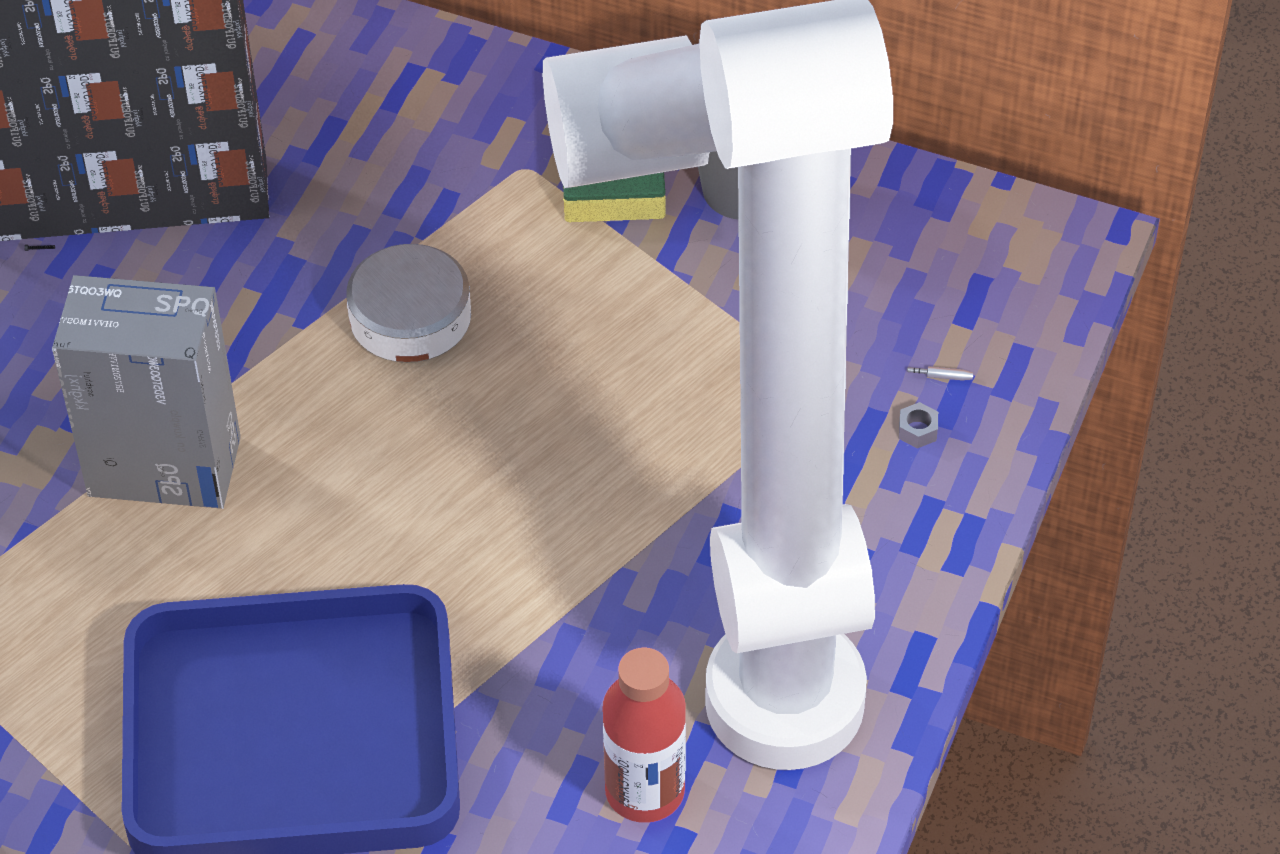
> Distance from camera to the nut at (922, 416): does it exceed 3 meters? Reply YES or NO.
NO
> What's the z-distance of the spot at (533, 95) from the camera?
2.37 meters
> depth from camera for the box at (148, 391)
2.05 meters
> Camera distance of the tray at (290, 724)?
2.03 meters
> For my depth test, please say which of the spot at (692, 131) and the spot at (726, 439) is the farther object.
the spot at (726, 439)
> How far is the tray at (290, 724) to the nut at (922, 416)?
0.48 meters
